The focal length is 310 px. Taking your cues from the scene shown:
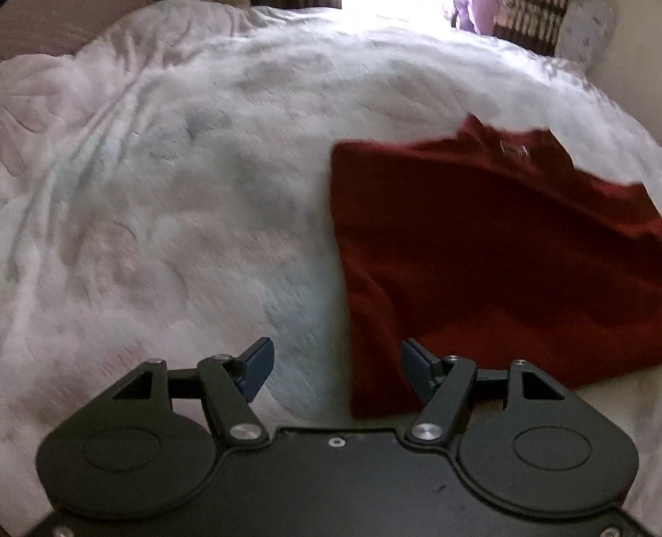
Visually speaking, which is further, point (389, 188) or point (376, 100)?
point (376, 100)

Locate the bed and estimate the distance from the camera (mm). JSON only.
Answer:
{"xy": [186, 186], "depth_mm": 280}

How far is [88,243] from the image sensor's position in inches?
9.32

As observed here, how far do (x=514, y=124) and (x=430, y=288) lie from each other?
38.6 centimetres

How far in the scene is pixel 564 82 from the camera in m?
0.772

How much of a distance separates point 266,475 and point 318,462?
1.1 cm

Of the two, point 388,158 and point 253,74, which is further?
point 253,74

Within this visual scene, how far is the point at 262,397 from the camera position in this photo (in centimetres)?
16.7

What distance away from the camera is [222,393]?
75mm

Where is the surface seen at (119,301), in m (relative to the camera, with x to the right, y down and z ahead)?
(-0.172, 0.026, 0.198)

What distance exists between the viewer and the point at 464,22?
1.652 m

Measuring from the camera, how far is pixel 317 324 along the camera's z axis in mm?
203

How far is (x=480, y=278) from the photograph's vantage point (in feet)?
0.673

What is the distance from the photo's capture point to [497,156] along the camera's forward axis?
0.285 metres

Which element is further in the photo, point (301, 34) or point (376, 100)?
point (301, 34)

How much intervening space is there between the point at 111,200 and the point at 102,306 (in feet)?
0.479

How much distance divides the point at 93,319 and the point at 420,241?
26.3cm

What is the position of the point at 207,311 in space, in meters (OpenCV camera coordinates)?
(-0.092, 0.030, 0.201)
